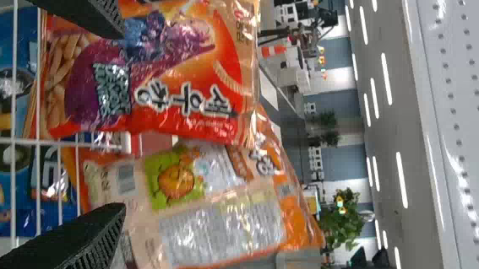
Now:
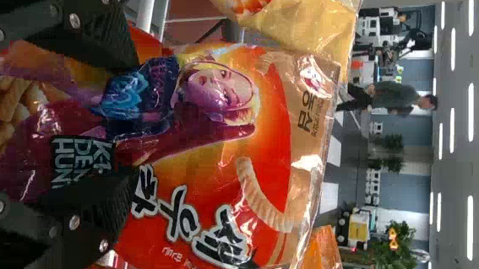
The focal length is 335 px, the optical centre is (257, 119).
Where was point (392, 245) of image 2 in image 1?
[341, 211]
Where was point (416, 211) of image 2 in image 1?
[357, 177]
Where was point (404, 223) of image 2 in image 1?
[348, 189]
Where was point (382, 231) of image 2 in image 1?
[330, 201]
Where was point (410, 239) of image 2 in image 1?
[355, 203]
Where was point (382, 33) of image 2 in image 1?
[299, 17]
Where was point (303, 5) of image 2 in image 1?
out of view
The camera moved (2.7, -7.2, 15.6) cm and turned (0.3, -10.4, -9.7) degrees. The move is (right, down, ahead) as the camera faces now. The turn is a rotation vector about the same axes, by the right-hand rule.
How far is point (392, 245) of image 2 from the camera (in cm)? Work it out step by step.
Same point in image 1: (341, 211)
Lens distortion: small
Corrected for the turn = (341, 211) rotated by (-0.3, 10.4, 9.7) degrees = (391, 238)
Parallax in y = 238 - 245 = -7 px, too small to triangulate
Estimated depth ≈ 604.2 cm
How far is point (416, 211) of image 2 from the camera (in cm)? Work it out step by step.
Same point in image 1: (357, 177)
Lens distortion: small
Corrected for the turn = (357, 177) rotated by (-0.3, 10.4, 9.7) degrees = (415, 206)
Parallax in y = 206 - 211 = -5 px, too small to triangulate
Estimated depth ≈ 610.5 cm
